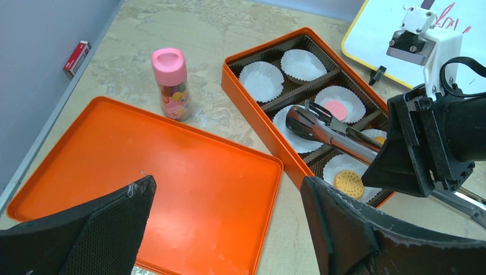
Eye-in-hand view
Input: If the image is revealed gradually from the bottom up, which of the pink-capped bottle at 169,68 or the orange lid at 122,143 appears first?
Output: the orange lid
Input: Which way, right or left, should a helper shove the orange lid, as seen by the camera, so the gap between it and the gripper grows?
Output: left
Input: If the arm is centered on the pink-capped bottle at 169,68 and needs to be centered on the round orange cookie at 348,183, does it move right or left in the camera view?
Output: right
Input: If a tool sits on the left side of the orange lid in the camera's view and pushes it sideways, will the orange lid move away from the gripper?
Output: no
Input: If the pink cookie at 340,111 is towed to the right on screen, is it being pulled toward the pink-capped bottle at 169,68?
Output: no
